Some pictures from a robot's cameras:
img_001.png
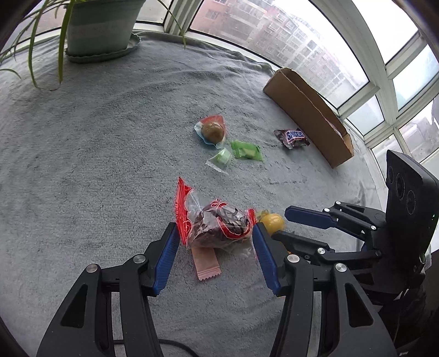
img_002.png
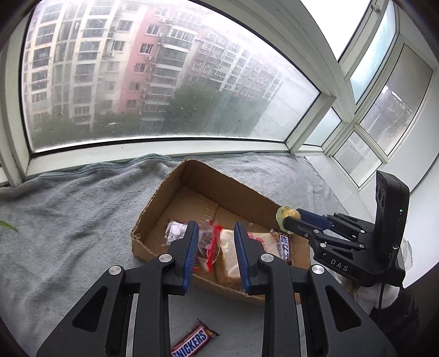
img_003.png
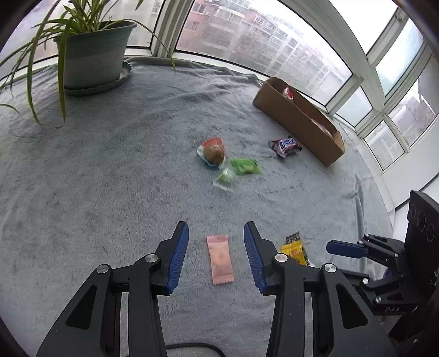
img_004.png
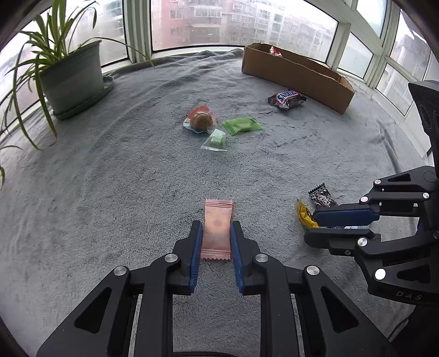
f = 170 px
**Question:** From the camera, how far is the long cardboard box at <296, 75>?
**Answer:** Approximately 25.8 cm.

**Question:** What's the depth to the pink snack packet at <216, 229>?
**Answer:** Roughly 12.1 cm.

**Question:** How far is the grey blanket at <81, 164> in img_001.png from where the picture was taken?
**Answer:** The grey blanket at <81, 164> in img_001.png sits about 11.3 cm away.

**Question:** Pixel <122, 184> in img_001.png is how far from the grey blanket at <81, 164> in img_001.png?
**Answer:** Just about 4.5 cm.

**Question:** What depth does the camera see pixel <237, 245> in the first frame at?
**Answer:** Maybe 13.1 cm.

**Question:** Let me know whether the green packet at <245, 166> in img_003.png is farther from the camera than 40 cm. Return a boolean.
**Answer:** False

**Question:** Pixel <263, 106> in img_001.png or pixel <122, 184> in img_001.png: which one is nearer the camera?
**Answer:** Pixel <122, 184> in img_001.png is closer to the camera.

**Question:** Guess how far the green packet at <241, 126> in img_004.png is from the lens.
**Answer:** 19.1 cm.

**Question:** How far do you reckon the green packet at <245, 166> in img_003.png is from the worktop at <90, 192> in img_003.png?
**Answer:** Roughly 19.2 cm in a straight line.

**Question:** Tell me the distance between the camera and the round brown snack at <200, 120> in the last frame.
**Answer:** It's 17.6 cm away.

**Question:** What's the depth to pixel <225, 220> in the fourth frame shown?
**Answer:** Roughly 12.5 cm from the viewpoint.

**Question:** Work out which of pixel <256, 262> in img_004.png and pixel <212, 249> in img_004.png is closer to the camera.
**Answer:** I'd say pixel <256, 262> in img_004.png.

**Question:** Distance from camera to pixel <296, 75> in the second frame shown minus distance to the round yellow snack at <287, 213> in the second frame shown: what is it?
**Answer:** I'd say 16.9 cm.

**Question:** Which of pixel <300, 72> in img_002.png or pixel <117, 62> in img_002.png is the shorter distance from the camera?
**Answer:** It's pixel <117, 62> in img_002.png.

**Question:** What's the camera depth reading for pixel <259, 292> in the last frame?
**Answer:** That's 6.4 cm.

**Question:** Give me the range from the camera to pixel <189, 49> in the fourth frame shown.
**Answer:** That's 36.8 cm.

